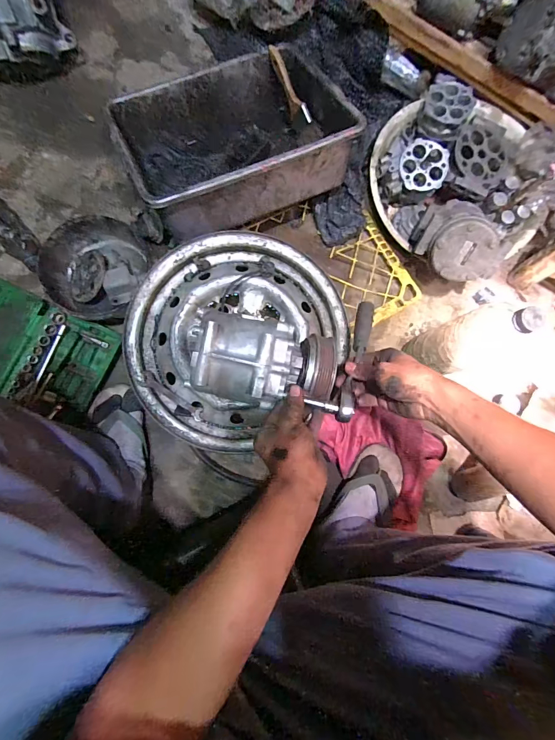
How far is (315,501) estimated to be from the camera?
380mm

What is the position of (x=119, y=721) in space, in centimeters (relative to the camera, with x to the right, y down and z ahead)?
(-11.0, 24.6, 25.3)

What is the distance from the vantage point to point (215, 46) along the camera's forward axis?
789 millimetres

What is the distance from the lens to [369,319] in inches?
20.78

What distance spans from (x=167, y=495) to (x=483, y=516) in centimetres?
62.0

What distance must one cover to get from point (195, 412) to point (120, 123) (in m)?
0.534

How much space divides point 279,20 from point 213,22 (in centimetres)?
14.8

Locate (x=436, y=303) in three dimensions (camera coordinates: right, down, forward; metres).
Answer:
(0.336, -0.141, 0.766)

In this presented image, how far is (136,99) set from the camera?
0.648 metres

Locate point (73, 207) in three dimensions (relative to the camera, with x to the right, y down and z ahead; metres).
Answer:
(-0.420, -0.334, 0.746)

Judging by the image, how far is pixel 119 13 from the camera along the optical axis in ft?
2.397

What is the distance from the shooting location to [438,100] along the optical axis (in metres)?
0.695

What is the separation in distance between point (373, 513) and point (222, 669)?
42.3 cm

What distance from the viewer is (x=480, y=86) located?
68.9 centimetres

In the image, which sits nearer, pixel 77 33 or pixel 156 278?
pixel 156 278

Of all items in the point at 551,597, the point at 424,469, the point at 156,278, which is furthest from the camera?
the point at 424,469

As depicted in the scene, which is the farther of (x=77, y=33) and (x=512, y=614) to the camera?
(x=77, y=33)

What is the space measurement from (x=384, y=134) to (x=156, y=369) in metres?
0.657

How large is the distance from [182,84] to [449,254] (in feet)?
1.899

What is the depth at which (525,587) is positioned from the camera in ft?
1.090

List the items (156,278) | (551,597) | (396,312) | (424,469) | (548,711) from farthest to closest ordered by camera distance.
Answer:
(396,312)
(424,469)
(156,278)
(551,597)
(548,711)

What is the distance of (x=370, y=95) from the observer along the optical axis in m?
0.754

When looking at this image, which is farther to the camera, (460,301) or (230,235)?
(460,301)
